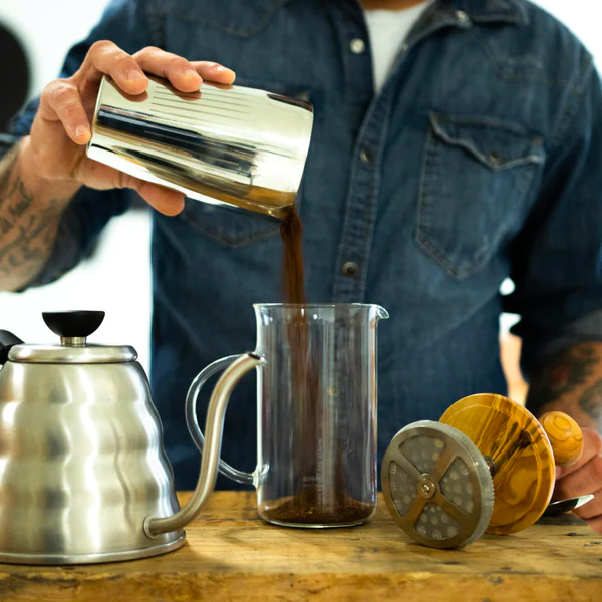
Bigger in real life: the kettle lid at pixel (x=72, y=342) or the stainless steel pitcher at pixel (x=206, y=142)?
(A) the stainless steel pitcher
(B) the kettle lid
A

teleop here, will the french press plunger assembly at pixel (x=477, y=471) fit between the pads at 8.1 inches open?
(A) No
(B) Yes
B

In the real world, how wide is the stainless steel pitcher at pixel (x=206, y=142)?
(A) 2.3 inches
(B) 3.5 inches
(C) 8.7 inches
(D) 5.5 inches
B

